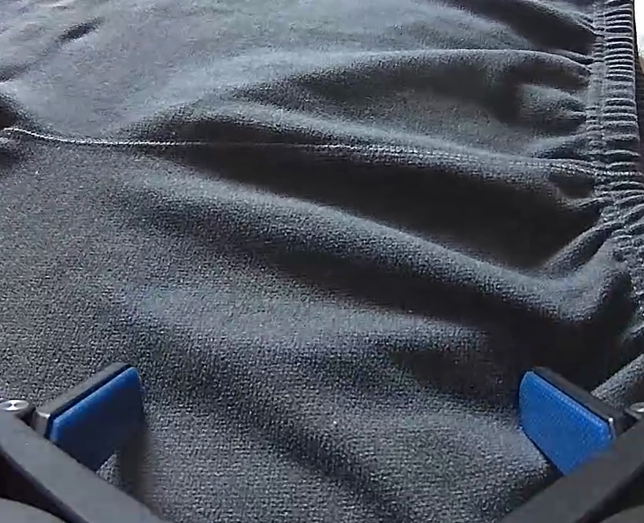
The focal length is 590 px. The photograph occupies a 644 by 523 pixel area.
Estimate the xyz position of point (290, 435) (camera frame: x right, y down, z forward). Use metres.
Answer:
(-0.008, 0.043, 0.141)

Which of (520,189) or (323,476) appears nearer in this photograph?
(323,476)

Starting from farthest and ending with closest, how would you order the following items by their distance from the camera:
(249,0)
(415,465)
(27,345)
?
(249,0), (27,345), (415,465)

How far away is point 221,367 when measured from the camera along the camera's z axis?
152mm

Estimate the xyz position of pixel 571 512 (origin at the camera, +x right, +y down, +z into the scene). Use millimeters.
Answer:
(30, 31, 62)

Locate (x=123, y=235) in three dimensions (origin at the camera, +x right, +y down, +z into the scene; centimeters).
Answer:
(-6.4, -0.8, 18.2)

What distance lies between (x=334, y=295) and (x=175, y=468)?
0.213 feet

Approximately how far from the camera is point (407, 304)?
0.162 meters

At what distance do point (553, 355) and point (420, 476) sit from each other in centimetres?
4.9

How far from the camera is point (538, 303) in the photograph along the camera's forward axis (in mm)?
154

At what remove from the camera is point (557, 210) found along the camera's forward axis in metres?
0.177

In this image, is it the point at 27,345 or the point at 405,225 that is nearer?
the point at 27,345

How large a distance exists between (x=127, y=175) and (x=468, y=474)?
0.146 meters

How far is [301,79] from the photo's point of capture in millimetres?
216

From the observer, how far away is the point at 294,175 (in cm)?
19.4

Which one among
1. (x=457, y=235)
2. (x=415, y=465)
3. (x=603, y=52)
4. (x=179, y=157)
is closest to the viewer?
(x=415, y=465)

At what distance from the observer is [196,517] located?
12.9 cm

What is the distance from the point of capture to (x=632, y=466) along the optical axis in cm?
6.9

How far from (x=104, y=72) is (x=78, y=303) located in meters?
0.122

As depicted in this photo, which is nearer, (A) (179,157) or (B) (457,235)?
(B) (457,235)

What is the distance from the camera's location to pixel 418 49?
0.242 metres

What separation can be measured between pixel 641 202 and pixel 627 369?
6.2 centimetres

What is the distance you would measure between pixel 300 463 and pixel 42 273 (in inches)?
3.96
